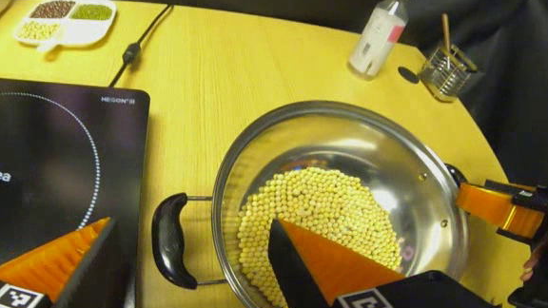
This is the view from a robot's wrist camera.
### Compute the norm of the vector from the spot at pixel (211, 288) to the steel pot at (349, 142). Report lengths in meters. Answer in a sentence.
The distance from the spot at pixel (211, 288) to the steel pot at (349, 142) is 0.205m.

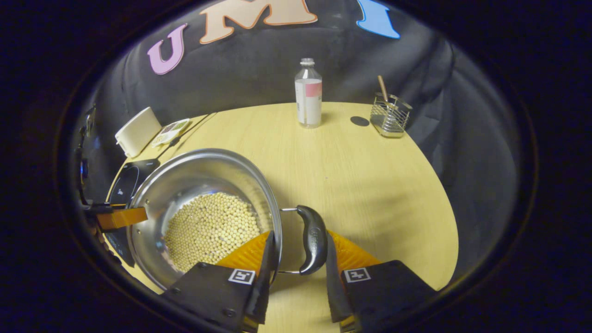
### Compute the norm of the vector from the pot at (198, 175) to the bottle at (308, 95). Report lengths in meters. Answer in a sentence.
The distance from the pot at (198, 175) to the bottle at (308, 95) is 0.278m.

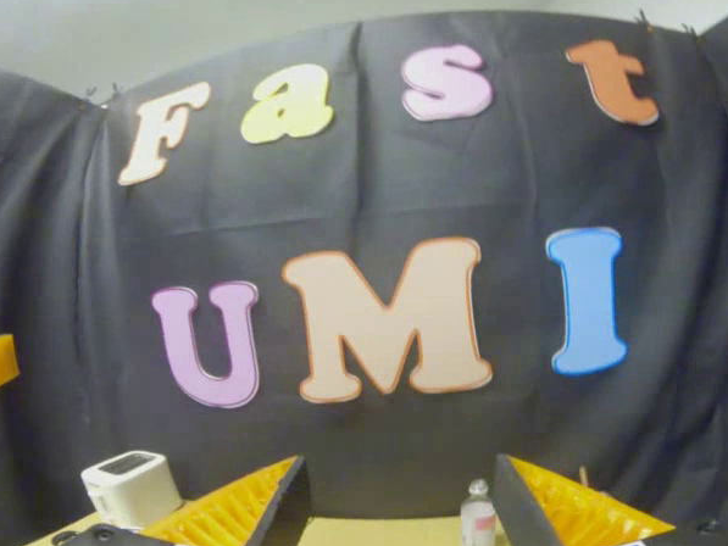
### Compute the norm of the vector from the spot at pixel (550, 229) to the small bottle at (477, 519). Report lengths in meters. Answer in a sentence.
The distance from the spot at pixel (550, 229) to the small bottle at (477, 519) is 0.600m.

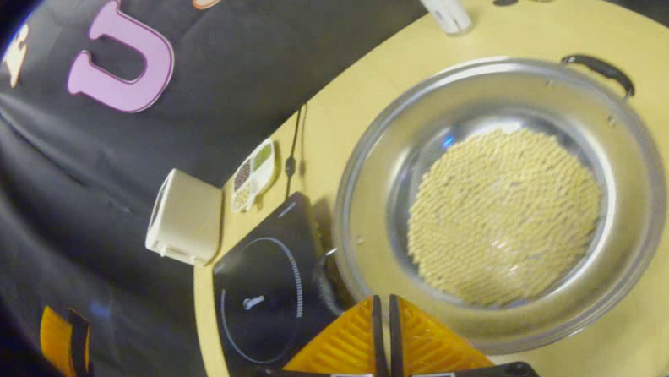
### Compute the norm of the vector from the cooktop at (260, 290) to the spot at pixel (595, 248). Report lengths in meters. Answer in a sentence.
The distance from the cooktop at (260, 290) to the spot at pixel (595, 248) is 0.352m.

